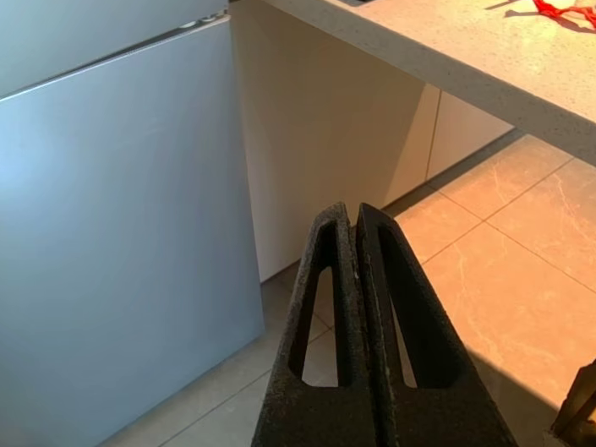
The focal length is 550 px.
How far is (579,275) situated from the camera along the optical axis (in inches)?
54.15

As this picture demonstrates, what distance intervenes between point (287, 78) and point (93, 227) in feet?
1.438

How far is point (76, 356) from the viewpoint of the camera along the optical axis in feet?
3.036

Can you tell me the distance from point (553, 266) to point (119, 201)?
3.638ft

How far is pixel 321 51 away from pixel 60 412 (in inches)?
32.01

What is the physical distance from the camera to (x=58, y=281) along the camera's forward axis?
0.824 metres

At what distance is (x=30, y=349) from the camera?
85.8 cm

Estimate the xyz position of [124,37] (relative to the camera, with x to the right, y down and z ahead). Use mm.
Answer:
(-220, -235, 700)

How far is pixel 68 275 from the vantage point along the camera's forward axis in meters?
0.829

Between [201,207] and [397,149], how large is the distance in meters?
0.619

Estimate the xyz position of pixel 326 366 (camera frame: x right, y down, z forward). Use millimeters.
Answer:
(64, 321, 1217)

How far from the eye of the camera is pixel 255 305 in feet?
3.911

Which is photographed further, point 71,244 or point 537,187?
point 537,187

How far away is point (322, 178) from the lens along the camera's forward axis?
4.052 ft

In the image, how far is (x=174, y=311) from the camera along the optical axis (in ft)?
3.368

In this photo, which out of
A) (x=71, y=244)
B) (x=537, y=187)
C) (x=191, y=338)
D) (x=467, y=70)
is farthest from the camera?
(x=537, y=187)

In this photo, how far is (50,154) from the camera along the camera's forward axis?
2.343 feet

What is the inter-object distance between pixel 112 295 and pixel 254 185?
35.6 cm

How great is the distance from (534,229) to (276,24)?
3.166 feet

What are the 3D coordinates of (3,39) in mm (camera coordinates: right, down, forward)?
(-326, -204, 611)

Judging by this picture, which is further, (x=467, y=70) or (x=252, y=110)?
(x=252, y=110)

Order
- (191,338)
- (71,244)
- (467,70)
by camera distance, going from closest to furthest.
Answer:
(467,70) < (71,244) < (191,338)

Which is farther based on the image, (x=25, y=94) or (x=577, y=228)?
(x=577, y=228)
